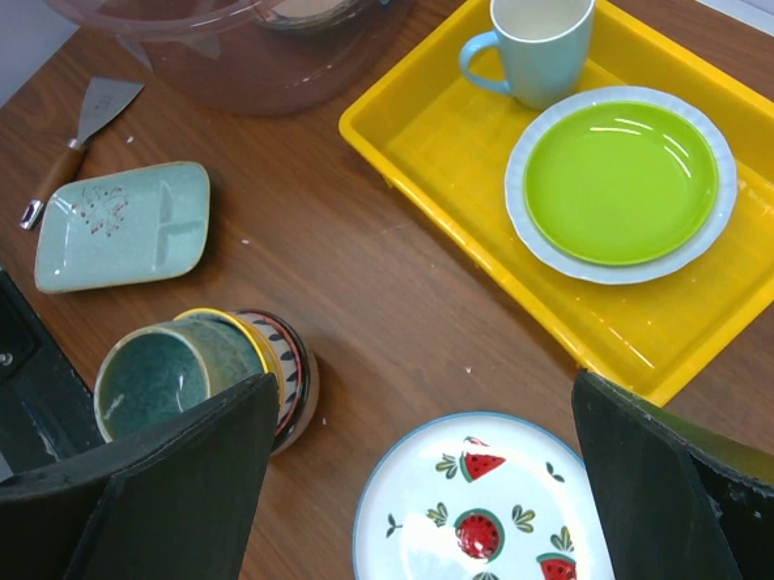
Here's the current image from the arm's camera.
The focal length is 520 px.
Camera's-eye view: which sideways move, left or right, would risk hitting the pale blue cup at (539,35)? right
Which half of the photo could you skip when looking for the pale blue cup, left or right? left
